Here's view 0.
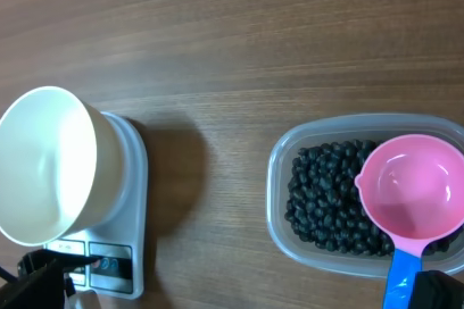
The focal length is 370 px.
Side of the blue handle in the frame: right.
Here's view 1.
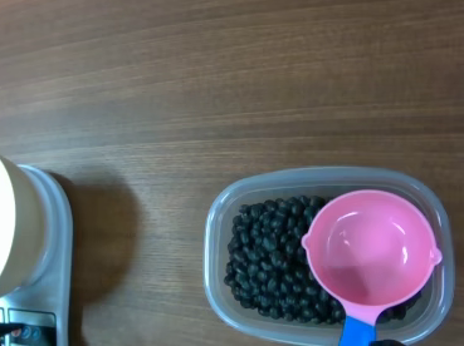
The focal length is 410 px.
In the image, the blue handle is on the right.
